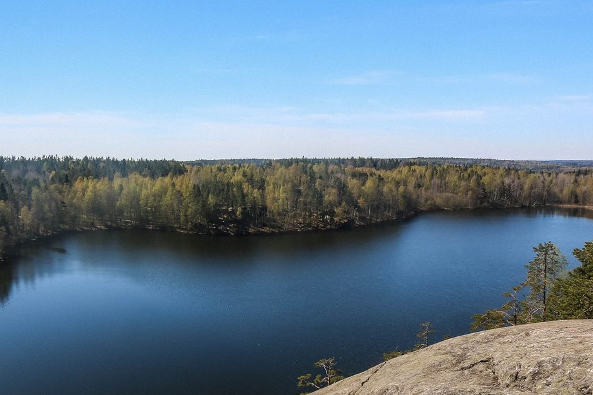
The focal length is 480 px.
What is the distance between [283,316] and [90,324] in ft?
67.2

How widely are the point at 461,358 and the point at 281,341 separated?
110 ft

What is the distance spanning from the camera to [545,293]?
34.6m

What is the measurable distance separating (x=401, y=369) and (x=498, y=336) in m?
2.62

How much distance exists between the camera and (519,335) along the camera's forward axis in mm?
12281

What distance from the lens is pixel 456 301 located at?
56.1 m

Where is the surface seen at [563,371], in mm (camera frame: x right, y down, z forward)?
(5195, 3474, 9781)

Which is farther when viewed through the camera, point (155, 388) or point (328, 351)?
point (328, 351)

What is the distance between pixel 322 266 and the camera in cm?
7653

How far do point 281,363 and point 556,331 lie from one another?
3069cm

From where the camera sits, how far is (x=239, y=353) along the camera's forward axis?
41.2 m

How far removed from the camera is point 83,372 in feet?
121

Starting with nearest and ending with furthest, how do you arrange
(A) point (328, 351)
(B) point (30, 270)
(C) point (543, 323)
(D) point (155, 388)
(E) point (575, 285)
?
(C) point (543, 323) → (E) point (575, 285) → (D) point (155, 388) → (A) point (328, 351) → (B) point (30, 270)

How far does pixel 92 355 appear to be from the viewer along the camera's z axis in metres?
40.5

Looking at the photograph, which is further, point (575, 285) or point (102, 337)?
point (102, 337)

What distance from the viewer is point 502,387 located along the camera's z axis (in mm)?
10178

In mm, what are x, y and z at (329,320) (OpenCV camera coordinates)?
(3178, 12957, 49670)

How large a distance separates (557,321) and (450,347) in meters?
2.72

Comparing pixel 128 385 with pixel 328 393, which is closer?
pixel 328 393

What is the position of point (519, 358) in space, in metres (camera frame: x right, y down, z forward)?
(4.85, 3.60, 10.87)

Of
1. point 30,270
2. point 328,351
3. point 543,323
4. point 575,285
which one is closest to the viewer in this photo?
point 543,323

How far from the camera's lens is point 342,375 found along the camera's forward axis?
34.9 metres

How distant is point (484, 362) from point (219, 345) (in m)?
35.0
